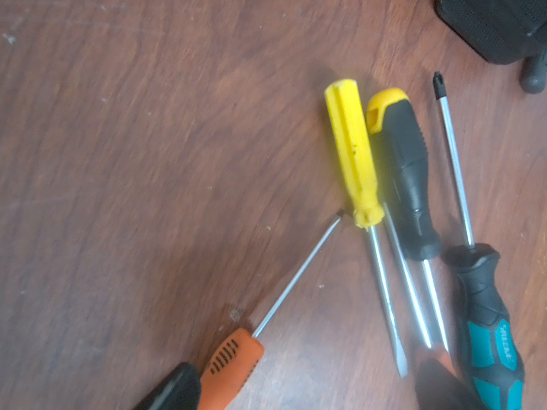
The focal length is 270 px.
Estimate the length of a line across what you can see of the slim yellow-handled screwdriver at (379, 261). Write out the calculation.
Real span ~ 16.3 cm
Endpoints: (338, 80), (405, 375)
Span in the image = sqrt((405 - 338)**2 + (375 - 80)**2) = 303 px
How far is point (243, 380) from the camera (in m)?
0.114
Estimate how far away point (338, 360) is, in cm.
14.8
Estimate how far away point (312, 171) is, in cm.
14.1
